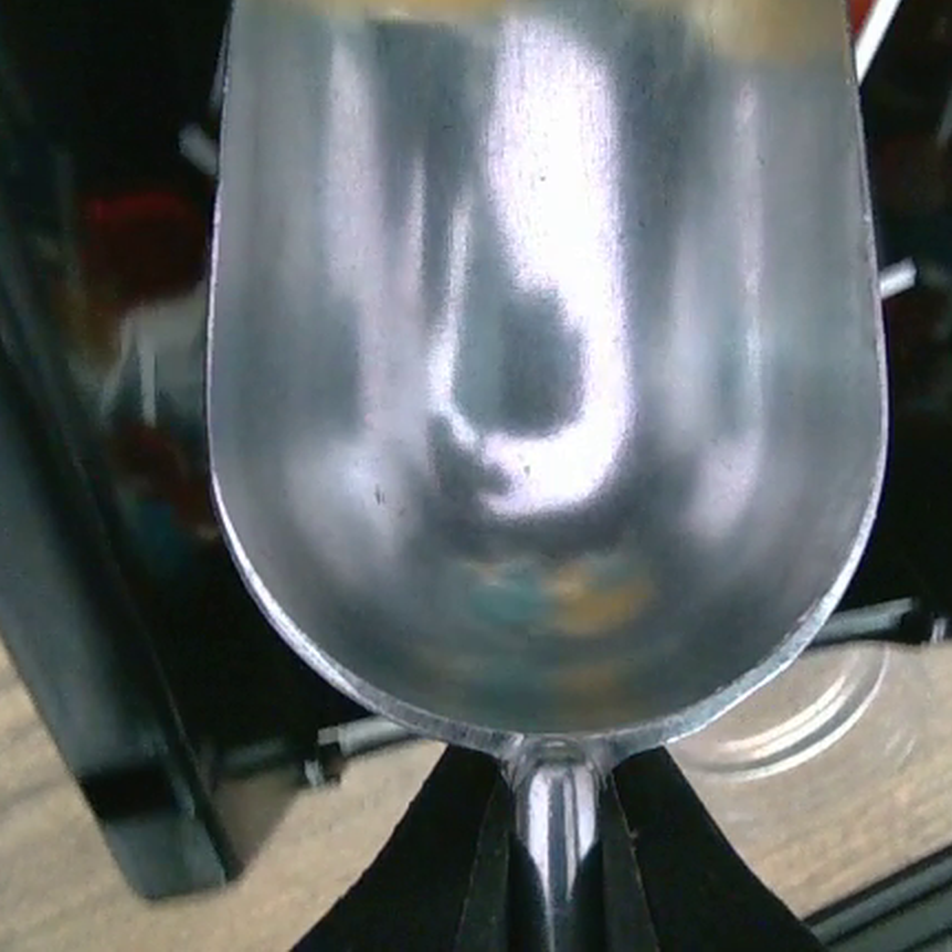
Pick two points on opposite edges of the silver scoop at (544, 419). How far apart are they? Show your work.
True span: about 5.7 cm
Edges: (208, 419), (886, 419)
Span in the image = 886 - 208 = 678 px
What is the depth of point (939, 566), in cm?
14.0
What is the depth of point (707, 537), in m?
0.08
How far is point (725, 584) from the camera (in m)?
0.08
